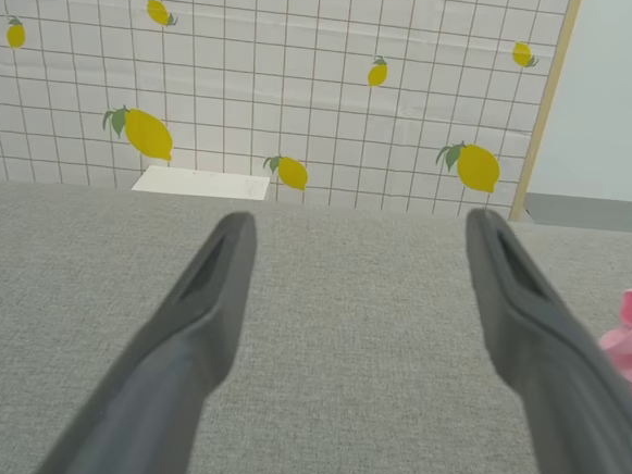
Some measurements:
Find the distance between pixel x=288, y=260 and the camera. I need it in mm. A rough figure will do. Say it as you would aloud.
Three hundred sixty-seven millimetres

What's the z-distance of pixel x=443, y=384 from the camera? I need it in mm. A rough figure will do. Say it as you would aloud.
Two hundred seventy-eight millimetres

what depth is pixel x=234, y=14 at
I need it in mm. A rough figure will do. Say it as you would aloud.
Eight hundred fifteen millimetres

So is pixel x=432, y=274 further from the camera than 800 millimetres, would you say?
No

quick check: pixel x=492, y=292 or pixel x=88, y=101 closer to cam?
Pixel x=492, y=292

what is distance of pixel x=53, y=166 to the camera
I need it in mm. A rough figure will do. Say it as you would aloud.
Nine hundred seventy-eight millimetres

Distance, pixel x=443, y=384 to pixel x=492, y=292? I need it in mm. A rough figure will do. Say it as you would aloud.
Two hundred three millimetres

Please compute the straight-line distance between pixel x=88, y=101 and pixel x=234, y=14. I need it in mm. A rough figure will do. Say it as you would aloud.
Three hundred one millimetres

